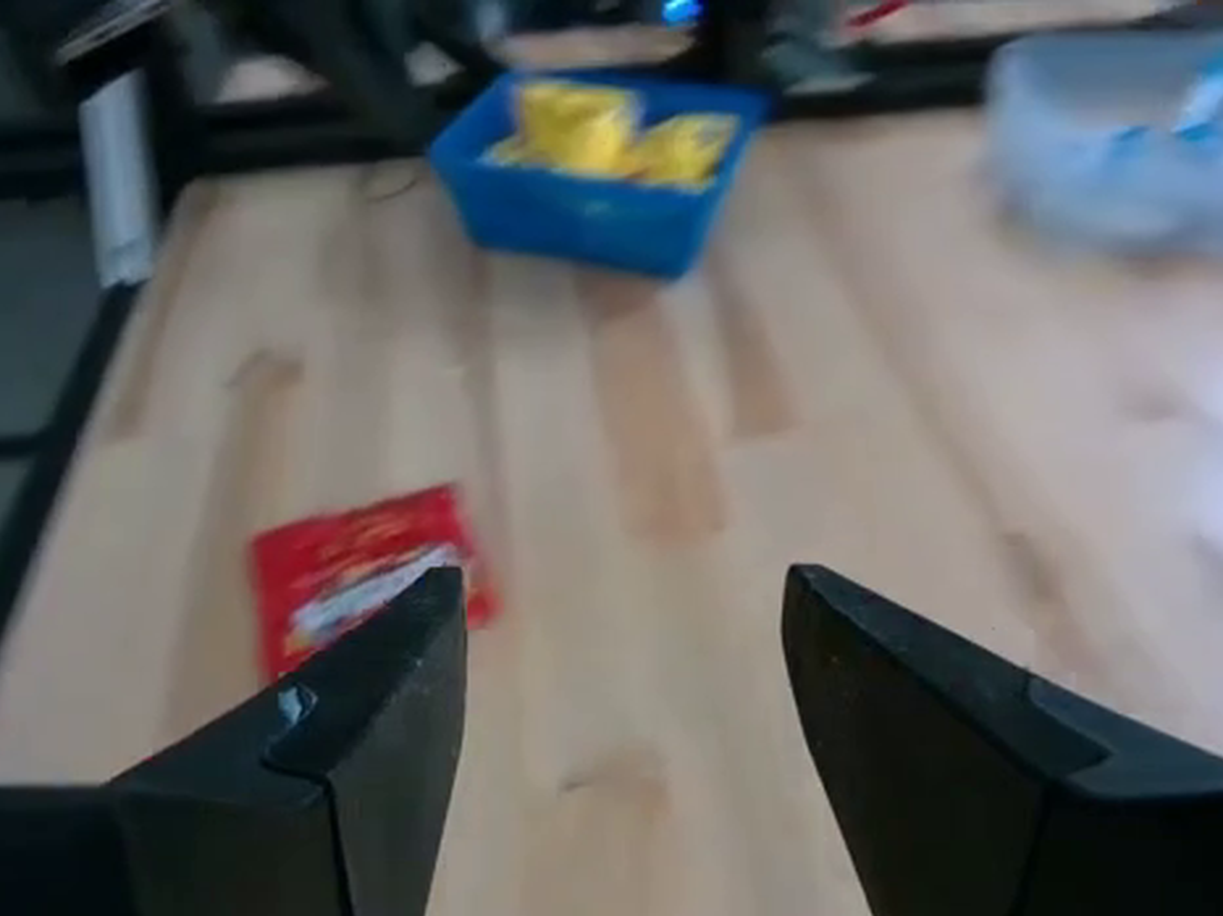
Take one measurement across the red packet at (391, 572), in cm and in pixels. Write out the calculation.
Actual span: about 8.1 cm
Edges: (258, 607), (475, 551)
Apparent span = sqrt((475 - 258)^2 + (607 - 551)^2) = 224 px
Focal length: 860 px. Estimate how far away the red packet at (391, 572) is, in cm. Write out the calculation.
Distance from the camera = focal length * actual span / apparent span = 860 * 8.1 / 224 = 31.1 cm
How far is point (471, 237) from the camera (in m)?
0.480
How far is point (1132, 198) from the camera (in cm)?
42.3
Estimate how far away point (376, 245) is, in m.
0.480
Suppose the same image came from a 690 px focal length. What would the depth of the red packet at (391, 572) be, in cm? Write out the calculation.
Distance from the camera = focal length * actual span / apparent span = 690 * 8.1 / 224 = 25.0 cm
